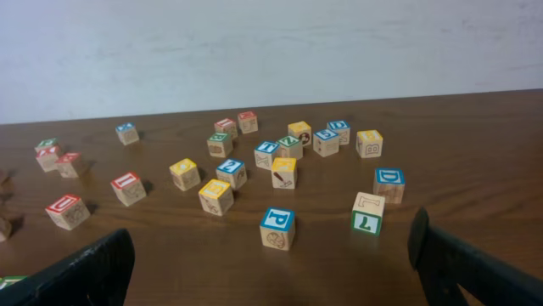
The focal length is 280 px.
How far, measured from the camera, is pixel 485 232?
0.287 m

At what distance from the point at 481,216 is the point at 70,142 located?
702mm

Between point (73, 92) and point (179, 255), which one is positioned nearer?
point (179, 255)

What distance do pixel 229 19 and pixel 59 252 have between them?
0.464m

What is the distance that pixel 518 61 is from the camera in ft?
1.795

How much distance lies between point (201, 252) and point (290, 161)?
160 millimetres

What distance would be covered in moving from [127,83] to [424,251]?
66.8cm

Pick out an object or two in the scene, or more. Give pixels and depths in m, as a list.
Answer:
- blue-topped cube [277, 229]: 0.278 m

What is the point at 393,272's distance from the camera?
0.846ft

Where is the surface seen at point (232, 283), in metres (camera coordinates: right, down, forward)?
(-0.034, 0.127, 0.264)

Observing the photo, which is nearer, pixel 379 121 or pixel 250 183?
pixel 250 183

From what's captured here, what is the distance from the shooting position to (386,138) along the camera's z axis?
0.464 meters

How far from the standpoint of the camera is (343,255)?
279mm

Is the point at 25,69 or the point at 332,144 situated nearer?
the point at 332,144

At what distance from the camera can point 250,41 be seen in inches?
21.80

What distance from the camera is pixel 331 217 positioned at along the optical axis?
1.065 ft

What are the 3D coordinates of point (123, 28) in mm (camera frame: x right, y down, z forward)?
(-295, -250, 554)

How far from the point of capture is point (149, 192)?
0.397 m
